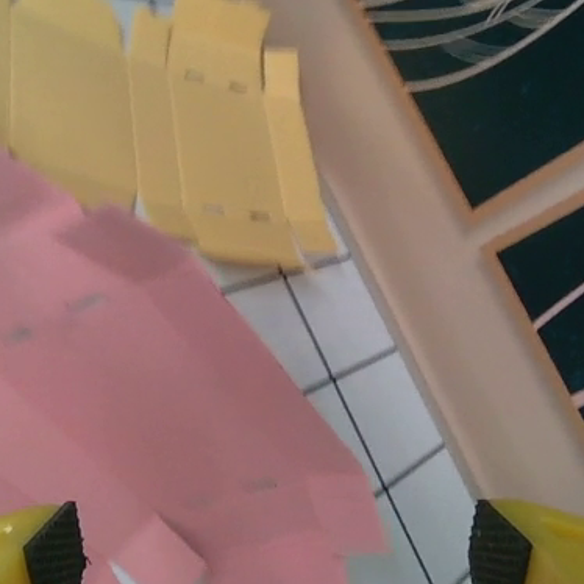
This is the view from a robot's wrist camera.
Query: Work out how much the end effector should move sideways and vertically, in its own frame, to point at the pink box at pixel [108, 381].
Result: left by 7.8 cm / down by 9.4 cm
